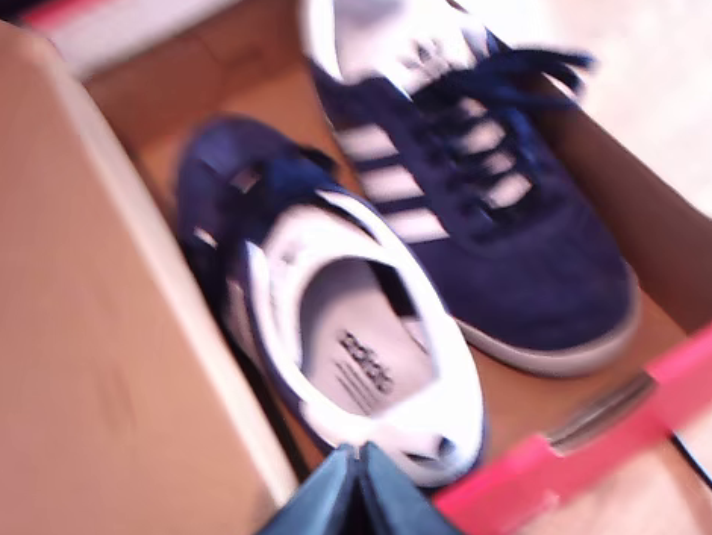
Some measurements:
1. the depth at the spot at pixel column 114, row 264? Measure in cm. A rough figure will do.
Roughly 30 centimetres
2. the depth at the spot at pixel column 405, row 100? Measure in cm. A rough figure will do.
Roughly 36 centimetres
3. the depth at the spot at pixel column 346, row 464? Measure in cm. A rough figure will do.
Roughly 12 centimetres
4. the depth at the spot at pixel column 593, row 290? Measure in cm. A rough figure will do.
Roughly 32 centimetres
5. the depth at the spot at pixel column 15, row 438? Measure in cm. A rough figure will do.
Roughly 31 centimetres
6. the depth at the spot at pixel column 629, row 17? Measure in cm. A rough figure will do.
Roughly 50 centimetres
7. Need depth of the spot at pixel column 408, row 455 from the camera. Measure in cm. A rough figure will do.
Roughly 25 centimetres
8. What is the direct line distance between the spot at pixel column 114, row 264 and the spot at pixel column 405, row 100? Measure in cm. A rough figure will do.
Roughly 17 centimetres
